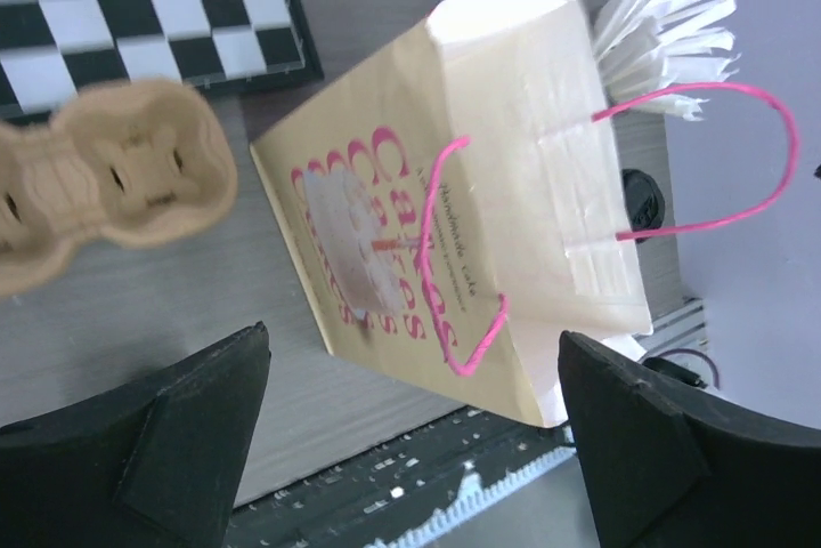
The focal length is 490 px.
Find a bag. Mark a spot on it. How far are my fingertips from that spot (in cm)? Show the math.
Where the fingertips would meet: pixel (412, 336), depth: about 14.9 cm
Bag: pixel (432, 259), depth: about 26.4 cm
Forward = object depth - fingertip depth = 26.4 - 14.9 = 11.5 cm
Right of the fingertips: about 0.9 cm
Down from the fingertips: about -2.7 cm
Total distance = sqrt(forward^2 + right^2 + down^2) = sqrt(11.5^2 + 0.9^2 + (-2.7)^2) = 11.8 cm
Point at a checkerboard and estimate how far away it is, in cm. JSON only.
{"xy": [26, 50], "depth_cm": 33.8}
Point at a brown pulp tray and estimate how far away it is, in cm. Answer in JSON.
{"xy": [116, 174], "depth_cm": 35.5}
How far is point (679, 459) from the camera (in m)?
0.080
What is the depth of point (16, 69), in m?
0.335
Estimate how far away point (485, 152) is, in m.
0.341
